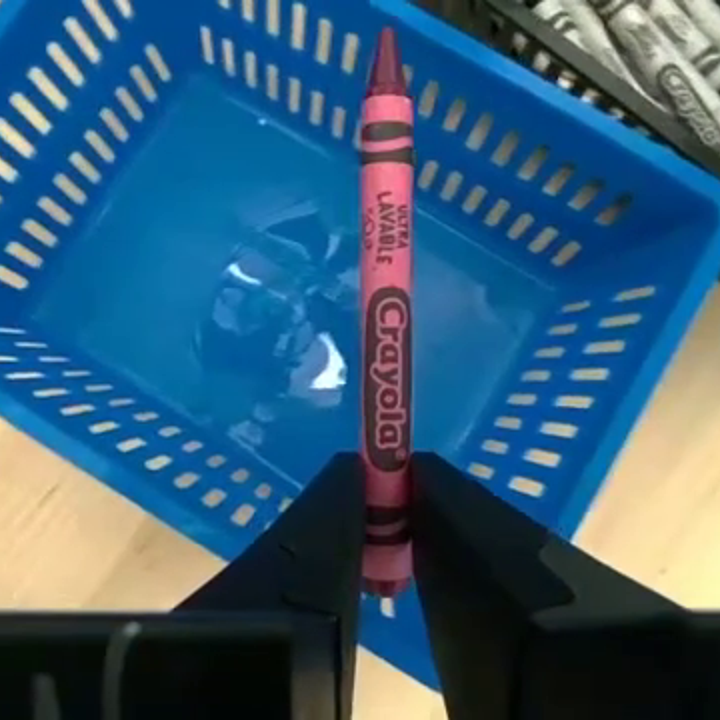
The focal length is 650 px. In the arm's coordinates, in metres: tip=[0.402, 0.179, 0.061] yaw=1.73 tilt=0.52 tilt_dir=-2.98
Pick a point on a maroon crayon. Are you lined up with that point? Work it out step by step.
Maroon crayon: at (383, 361)
Spot straight below the gripper: (368, 470)
Error right in the image ≈ -0.002 m
Error up in the image ≈ 0.017 m
Image right, in the arm's axes = (cos(yaw), sin(yaw)) = (cos(1.73), sin(1.73)) = (-0.159, 0.987)
Image up, in the arm's axes = (-sin(yaw), cos(yaw)) = (-0.987, -0.159)
Move = error right * image right + error up * image up = -0.002 * (-0.159, 0.987) + 0.017 * (-0.987, -0.159) = (-0.016, -0.005) m
Target = tip + move = (0.402, 0.179) + (-0.016, -0.005) = (0.386, 0.174) m
Distance to move = sqrt((-0.016)^2 + (-0.005)^2) = 0.017 m
Lined up (within 0.02 m)? 0.017 < 0.02, so yes
